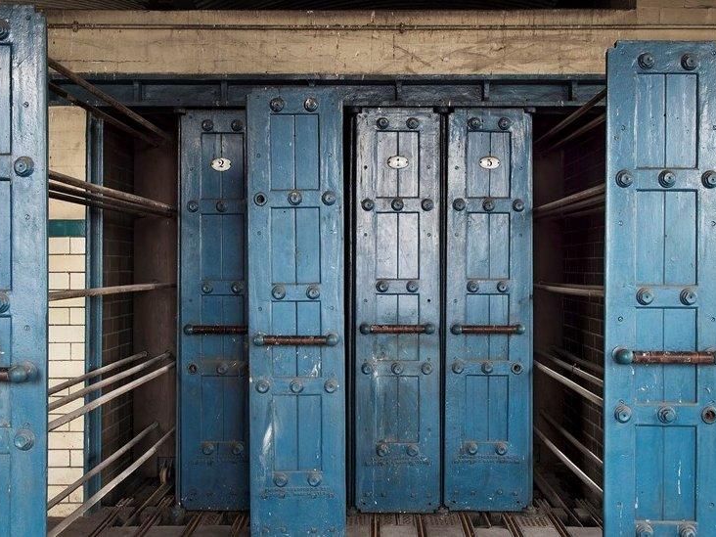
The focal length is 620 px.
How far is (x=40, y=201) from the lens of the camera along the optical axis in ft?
8.94

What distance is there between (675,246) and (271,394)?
2411 mm

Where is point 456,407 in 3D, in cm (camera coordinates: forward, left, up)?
(450, -71, -101)

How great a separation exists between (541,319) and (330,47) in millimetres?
2956

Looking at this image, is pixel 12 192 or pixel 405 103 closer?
pixel 12 192

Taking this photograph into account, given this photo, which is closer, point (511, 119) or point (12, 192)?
point (12, 192)

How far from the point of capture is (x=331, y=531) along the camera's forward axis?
3.86m

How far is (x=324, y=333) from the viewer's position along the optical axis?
12.5 feet

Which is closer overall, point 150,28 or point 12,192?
point 12,192

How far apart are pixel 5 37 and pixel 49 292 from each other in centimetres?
117

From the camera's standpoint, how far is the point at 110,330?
4.88 meters

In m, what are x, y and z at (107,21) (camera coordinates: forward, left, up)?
(4.86, 1.97, 1.95)

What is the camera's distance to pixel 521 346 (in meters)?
4.49

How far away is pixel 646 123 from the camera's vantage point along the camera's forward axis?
3015mm

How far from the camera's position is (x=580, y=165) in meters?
5.15

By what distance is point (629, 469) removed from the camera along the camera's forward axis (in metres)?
3.01

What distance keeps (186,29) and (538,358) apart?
13.1ft

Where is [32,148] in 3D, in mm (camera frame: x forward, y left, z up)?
(2715, 1432, 530)

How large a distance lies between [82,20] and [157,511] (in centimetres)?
381

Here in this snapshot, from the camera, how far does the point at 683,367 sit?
3001mm

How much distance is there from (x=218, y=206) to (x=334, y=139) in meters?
1.21
